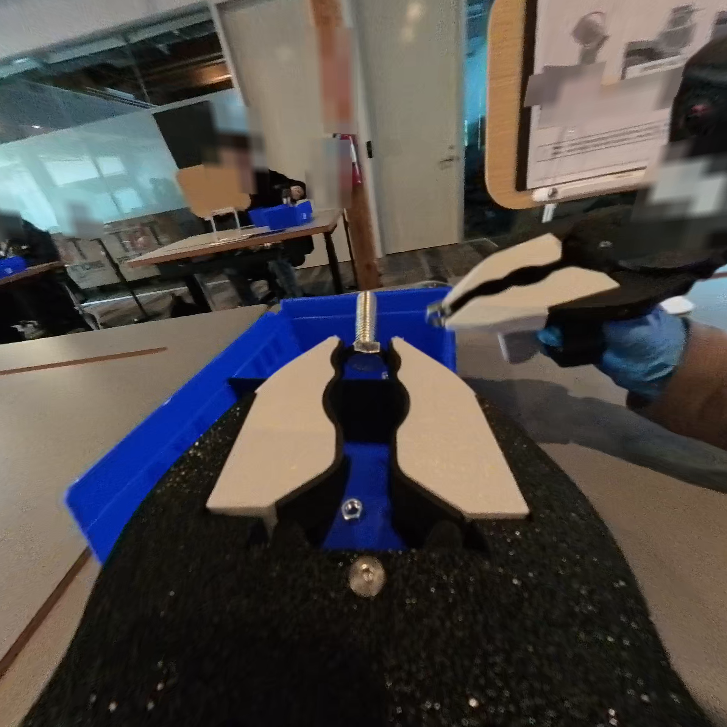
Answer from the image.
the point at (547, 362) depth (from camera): 36.2 centimetres.
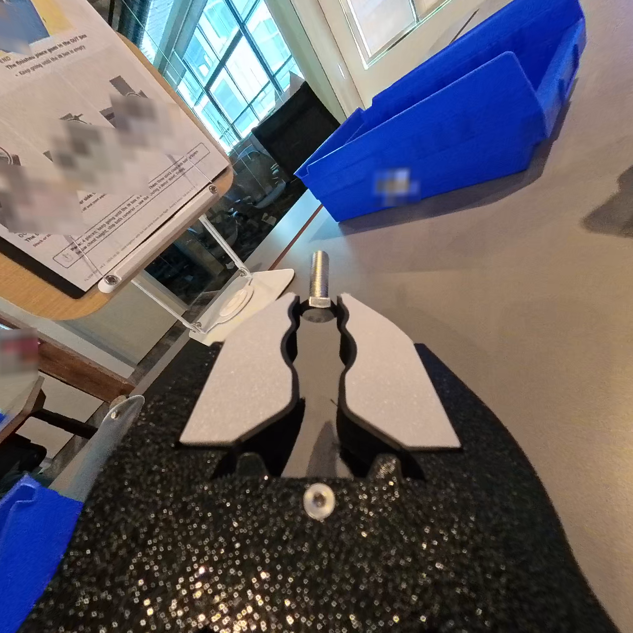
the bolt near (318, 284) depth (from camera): 13.2 centimetres.
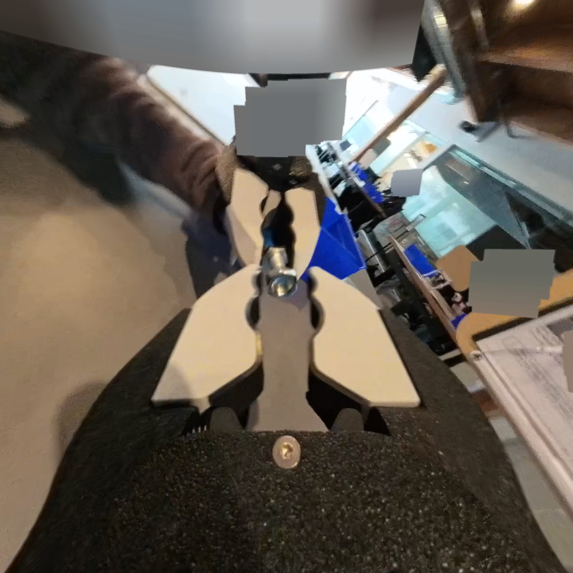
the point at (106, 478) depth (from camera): 4.8 centimetres.
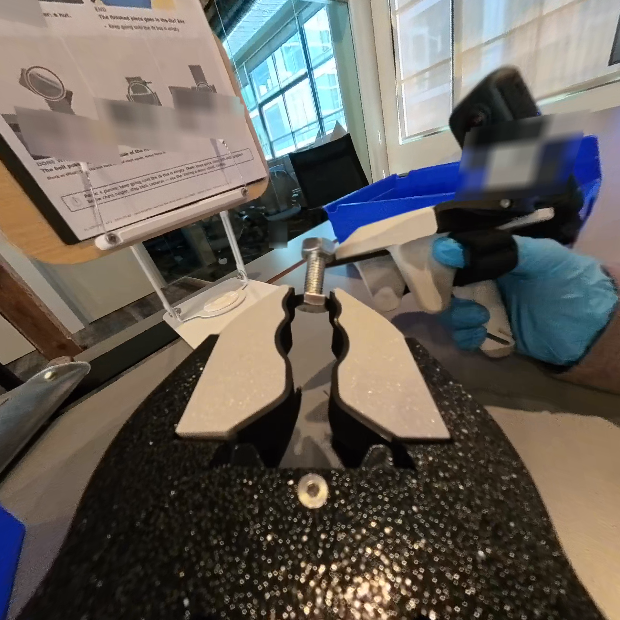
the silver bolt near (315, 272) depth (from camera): 12.9 centimetres.
